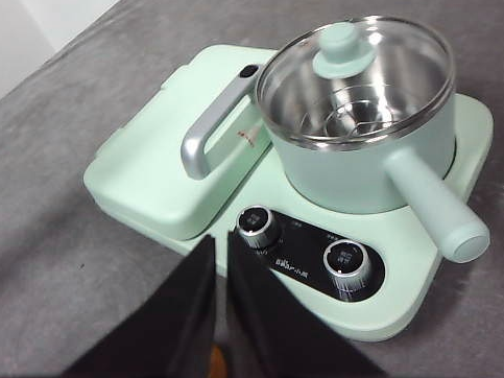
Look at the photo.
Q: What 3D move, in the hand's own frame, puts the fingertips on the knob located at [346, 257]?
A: right 3.7 inches, then down 5.5 inches, then forward 7.5 inches
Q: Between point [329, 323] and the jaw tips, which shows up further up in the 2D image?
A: the jaw tips
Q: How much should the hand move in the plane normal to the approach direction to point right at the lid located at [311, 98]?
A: right 3.3 inches, then down 2.0 inches
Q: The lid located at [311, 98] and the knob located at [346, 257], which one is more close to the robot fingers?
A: the knob
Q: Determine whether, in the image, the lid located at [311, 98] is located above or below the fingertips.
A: above
